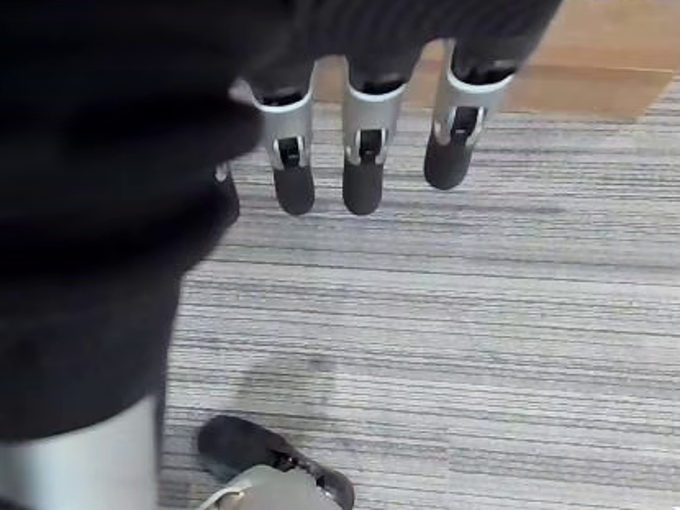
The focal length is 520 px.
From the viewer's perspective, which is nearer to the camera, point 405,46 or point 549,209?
point 405,46

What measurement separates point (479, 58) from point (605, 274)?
61.4 centimetres

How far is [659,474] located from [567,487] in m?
0.10

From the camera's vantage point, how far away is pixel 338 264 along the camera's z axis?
0.65m

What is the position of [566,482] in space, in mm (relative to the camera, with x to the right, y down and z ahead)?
(236, 241, 562)

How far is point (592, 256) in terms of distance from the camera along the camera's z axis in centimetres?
66.0

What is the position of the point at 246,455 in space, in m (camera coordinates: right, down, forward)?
(-0.102, 0.220, 0.546)

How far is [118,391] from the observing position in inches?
2.74

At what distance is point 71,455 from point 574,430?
0.61m

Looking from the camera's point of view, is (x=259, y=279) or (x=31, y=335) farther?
(x=259, y=279)

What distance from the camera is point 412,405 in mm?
588

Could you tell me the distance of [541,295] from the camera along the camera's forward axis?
0.64 m

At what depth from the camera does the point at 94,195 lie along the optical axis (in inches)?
2.23

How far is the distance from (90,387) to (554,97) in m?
0.76

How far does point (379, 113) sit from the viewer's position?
147 mm

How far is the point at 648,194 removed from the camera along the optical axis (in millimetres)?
691

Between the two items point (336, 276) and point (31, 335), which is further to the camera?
point (336, 276)
